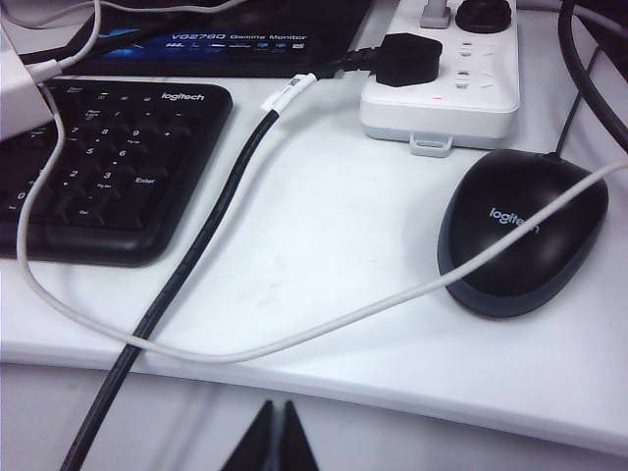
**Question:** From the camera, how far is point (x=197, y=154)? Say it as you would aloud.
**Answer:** Twenty-six centimetres

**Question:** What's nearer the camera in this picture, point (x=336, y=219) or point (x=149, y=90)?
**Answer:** Point (x=336, y=219)

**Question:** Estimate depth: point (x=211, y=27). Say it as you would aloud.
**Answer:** Thirty-nine centimetres

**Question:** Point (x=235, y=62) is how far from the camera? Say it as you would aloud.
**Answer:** Thirty-five centimetres

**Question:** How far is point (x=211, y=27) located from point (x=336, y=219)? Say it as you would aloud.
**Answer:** Twenty-five centimetres

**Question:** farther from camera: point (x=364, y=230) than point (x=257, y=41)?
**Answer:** No

